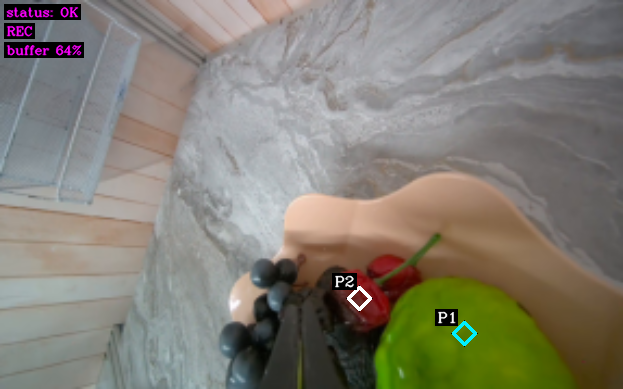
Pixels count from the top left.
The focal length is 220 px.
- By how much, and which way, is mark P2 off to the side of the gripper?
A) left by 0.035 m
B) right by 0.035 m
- B) right by 0.035 m
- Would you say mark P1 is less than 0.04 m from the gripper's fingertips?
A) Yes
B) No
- B) No
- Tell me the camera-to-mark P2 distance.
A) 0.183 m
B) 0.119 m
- B) 0.119 m
